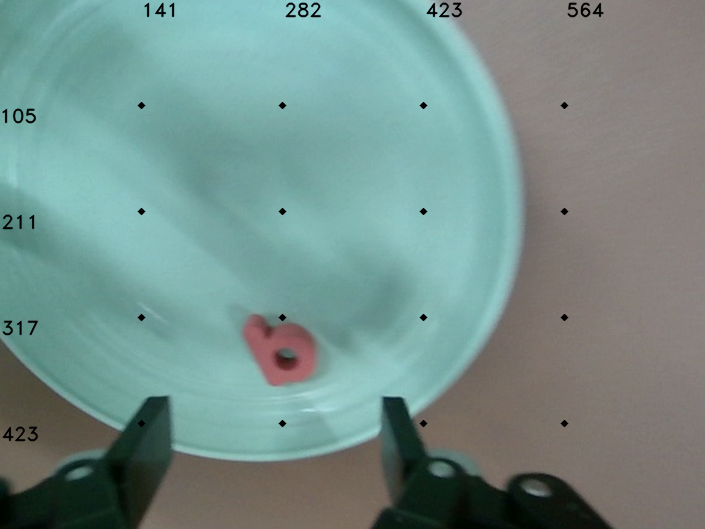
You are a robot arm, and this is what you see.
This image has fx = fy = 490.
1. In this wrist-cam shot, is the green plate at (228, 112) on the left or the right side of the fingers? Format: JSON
{"answer": "left"}
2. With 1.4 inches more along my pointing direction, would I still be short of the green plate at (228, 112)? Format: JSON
{"answer": false}
